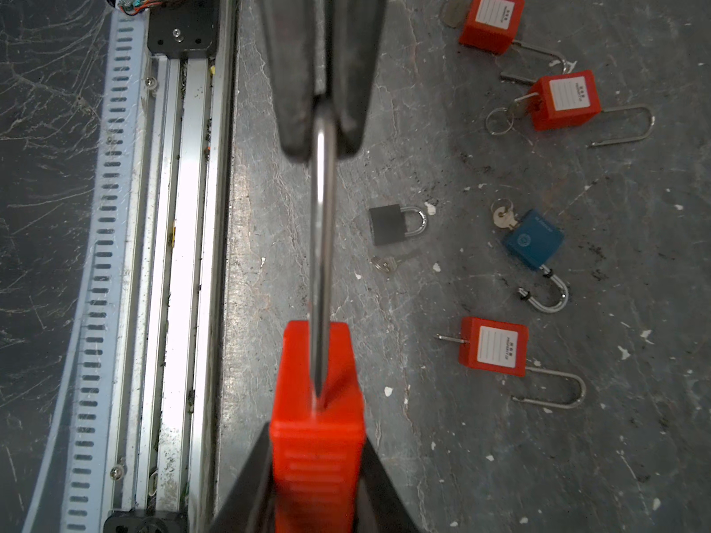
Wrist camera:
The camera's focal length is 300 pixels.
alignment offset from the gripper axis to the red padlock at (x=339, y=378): right 0.7 centimetres; up 3.0 centimetres
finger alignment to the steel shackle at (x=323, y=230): right 0.3 centimetres; up 6.8 centimetres
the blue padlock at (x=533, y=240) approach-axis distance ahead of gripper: 17.6 centimetres
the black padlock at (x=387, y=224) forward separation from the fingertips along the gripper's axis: 19.4 centimetres
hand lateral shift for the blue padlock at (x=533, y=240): right 19.2 centimetres
